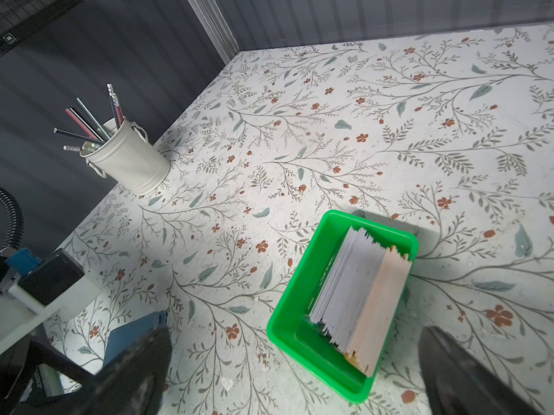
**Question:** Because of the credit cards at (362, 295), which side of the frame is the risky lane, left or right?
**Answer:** right

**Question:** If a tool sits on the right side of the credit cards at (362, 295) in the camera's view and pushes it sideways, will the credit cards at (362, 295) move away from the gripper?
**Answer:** no

